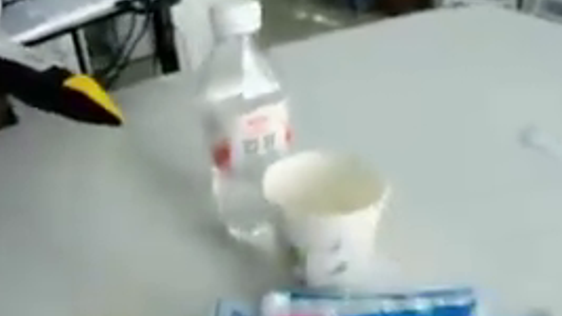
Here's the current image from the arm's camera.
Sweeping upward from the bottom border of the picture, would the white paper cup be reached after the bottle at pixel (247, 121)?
no
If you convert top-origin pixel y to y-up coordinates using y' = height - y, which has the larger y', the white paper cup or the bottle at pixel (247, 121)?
the bottle
